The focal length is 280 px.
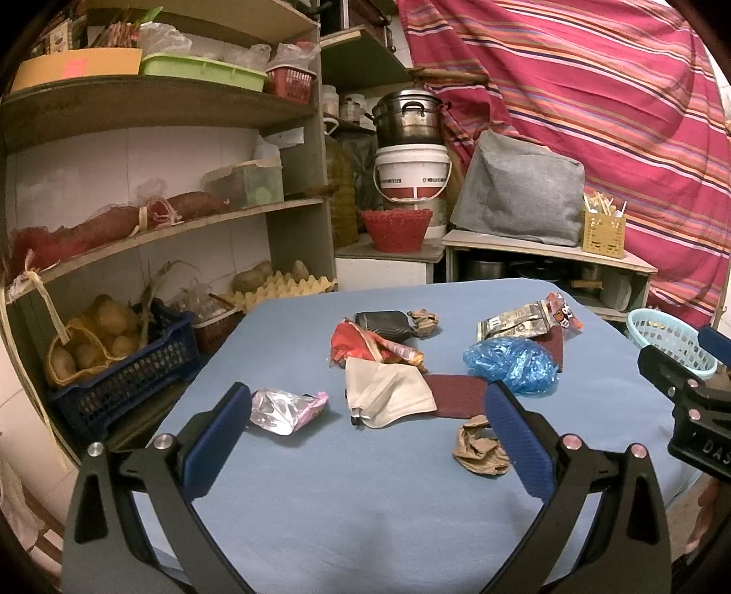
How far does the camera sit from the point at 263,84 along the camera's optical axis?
53.7 centimetres

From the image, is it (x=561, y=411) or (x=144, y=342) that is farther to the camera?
(x=144, y=342)

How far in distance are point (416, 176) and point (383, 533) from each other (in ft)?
3.418

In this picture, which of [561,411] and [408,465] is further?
[561,411]

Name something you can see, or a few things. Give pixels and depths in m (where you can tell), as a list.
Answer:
- white cloth mask (386, 392): 0.288 m
- crumpled brown paper (480, 449): 0.209 m
- blue crate (123, 365)
- silver-pink foil wrapper (286, 406): 0.271 m
- red snack packet (365, 347): 0.351 m

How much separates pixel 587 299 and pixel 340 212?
98.5 cm

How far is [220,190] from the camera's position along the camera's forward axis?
630 millimetres

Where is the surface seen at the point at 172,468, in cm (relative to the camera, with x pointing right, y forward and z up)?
(-5.5, 5.4, -4.7)

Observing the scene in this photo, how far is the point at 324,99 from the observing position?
0.953 meters

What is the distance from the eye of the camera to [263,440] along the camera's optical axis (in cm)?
26.2

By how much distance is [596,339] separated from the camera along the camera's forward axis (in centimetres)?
36.1

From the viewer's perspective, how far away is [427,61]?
95.8cm

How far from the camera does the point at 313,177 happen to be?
0.816 m

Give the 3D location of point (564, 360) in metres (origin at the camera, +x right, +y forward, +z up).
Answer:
(0.292, 0.333, -0.089)

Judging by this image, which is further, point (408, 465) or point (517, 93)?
point (517, 93)

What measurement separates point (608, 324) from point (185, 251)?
1.036 metres

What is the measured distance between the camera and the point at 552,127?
832 mm

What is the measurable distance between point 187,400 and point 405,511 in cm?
31.7
